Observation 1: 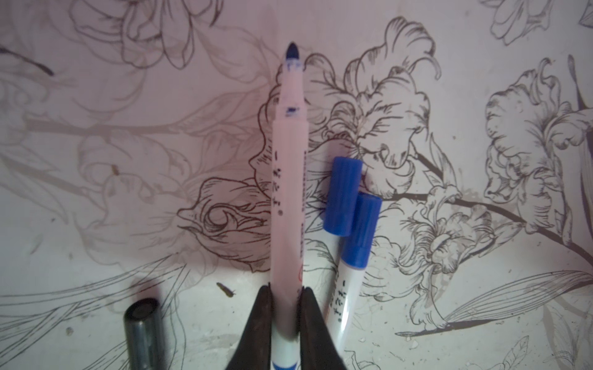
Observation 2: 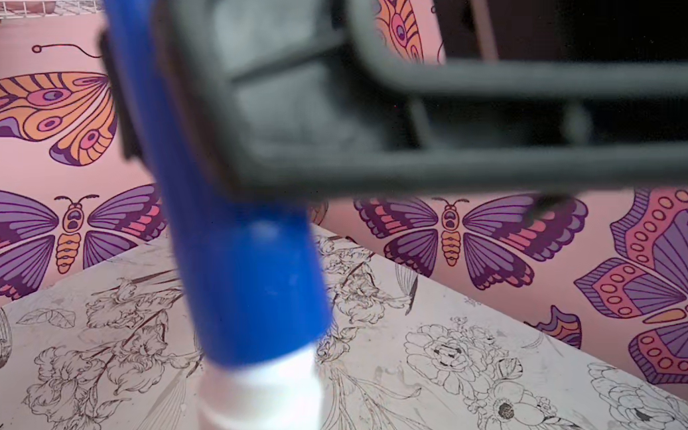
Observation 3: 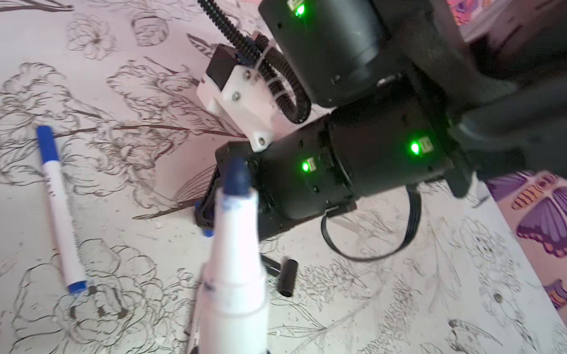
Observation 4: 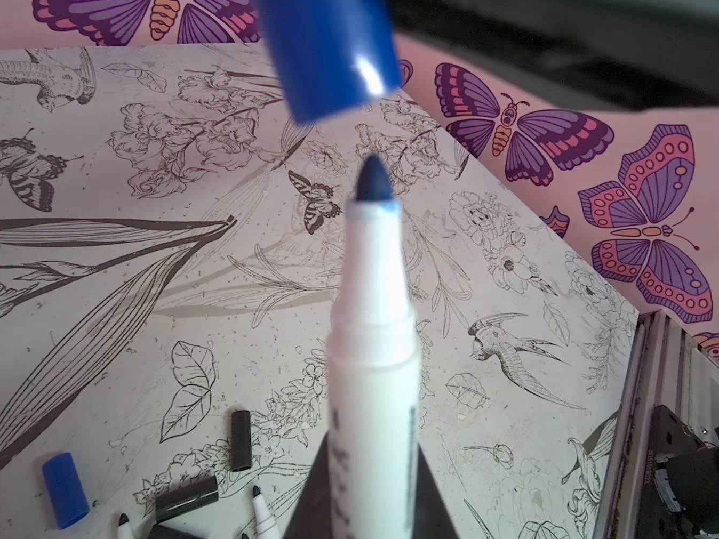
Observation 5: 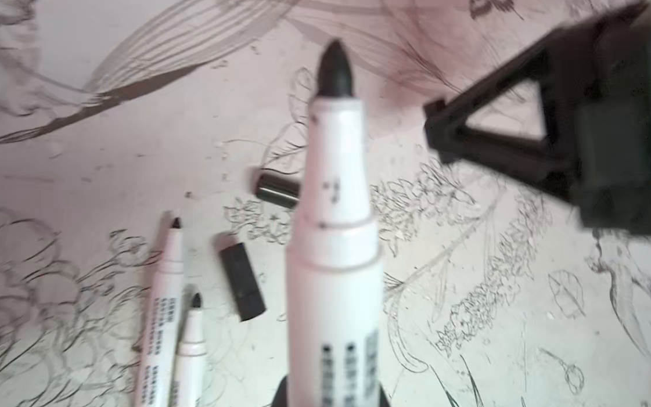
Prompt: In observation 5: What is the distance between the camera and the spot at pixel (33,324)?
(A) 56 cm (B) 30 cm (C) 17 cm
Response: C

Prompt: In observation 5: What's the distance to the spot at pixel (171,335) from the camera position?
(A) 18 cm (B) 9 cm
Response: A

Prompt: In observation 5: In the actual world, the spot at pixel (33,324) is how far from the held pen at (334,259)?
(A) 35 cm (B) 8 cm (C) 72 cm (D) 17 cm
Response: D

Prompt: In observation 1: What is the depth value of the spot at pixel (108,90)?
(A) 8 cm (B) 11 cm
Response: A

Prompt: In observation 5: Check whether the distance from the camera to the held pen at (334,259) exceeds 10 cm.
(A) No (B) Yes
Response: A

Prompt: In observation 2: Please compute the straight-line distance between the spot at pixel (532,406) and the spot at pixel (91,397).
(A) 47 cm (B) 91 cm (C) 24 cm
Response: A

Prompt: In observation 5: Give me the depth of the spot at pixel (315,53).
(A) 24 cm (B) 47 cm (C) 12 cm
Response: A

